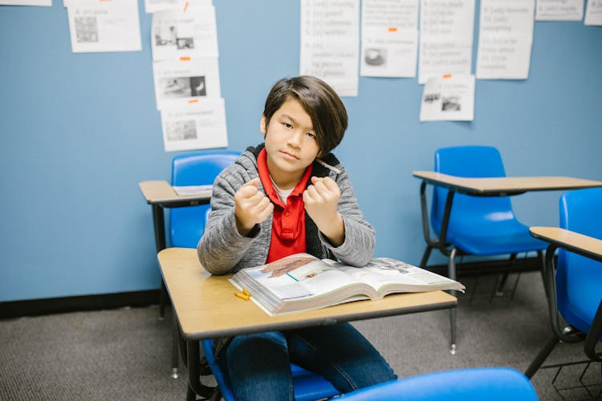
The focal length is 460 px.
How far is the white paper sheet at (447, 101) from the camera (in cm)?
285.0
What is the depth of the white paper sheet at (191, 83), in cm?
244.5
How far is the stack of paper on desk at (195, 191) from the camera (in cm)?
184.6
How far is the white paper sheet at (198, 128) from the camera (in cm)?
249.8
